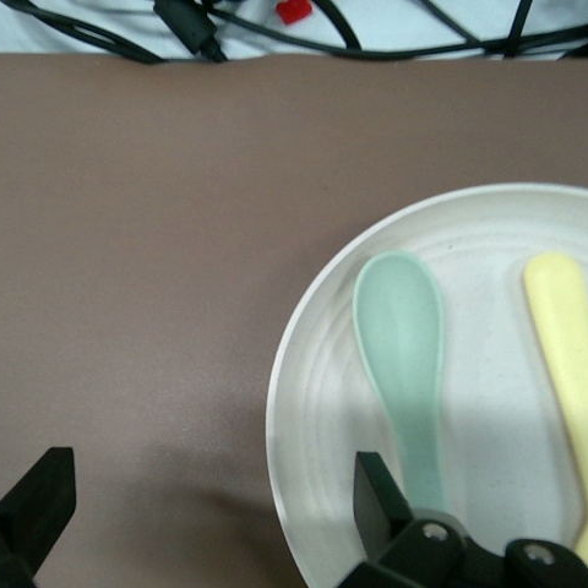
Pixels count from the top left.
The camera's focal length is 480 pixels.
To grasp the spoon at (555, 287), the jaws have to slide right.
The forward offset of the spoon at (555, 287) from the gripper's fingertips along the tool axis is 4.1 cm.
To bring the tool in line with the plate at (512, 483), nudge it right.
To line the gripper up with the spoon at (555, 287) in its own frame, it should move 14.2 cm right and 6.4 cm up.
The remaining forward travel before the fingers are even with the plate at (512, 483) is 2.3 cm.
